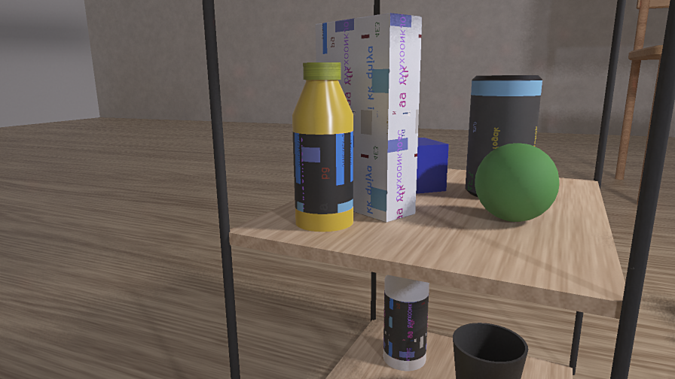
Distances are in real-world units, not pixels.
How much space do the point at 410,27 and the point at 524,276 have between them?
0.690 ft

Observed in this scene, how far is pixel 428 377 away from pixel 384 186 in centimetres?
32.0

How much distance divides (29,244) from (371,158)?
3.437 ft

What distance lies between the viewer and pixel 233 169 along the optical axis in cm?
193.8

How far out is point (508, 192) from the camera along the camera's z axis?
35.8 cm

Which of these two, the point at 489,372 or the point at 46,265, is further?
the point at 46,265

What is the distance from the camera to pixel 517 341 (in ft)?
1.629

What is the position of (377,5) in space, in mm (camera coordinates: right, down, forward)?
(53, -244, 602)

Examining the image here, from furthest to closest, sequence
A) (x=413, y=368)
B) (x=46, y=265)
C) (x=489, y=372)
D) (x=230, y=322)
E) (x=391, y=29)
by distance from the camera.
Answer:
(x=46, y=265)
(x=413, y=368)
(x=489, y=372)
(x=230, y=322)
(x=391, y=29)

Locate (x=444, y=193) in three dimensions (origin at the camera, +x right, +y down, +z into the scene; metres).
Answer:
(0.114, 0.004, 0.484)

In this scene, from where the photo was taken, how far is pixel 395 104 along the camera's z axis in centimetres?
36.9

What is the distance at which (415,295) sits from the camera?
56.6 cm

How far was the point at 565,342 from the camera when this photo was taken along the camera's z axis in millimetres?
669

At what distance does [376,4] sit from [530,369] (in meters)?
0.522

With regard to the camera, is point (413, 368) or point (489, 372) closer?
point (489, 372)

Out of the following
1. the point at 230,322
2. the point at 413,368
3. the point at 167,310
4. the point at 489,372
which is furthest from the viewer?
the point at 167,310

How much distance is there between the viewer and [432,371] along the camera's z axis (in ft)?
1.937

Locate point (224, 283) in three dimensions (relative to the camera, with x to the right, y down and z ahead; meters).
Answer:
(-0.094, 0.078, 0.378)

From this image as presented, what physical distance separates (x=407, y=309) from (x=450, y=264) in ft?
0.935

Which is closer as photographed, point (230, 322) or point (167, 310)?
point (230, 322)

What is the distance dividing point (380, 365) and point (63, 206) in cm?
122.0

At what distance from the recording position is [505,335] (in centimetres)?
51.1

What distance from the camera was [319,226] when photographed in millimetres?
367
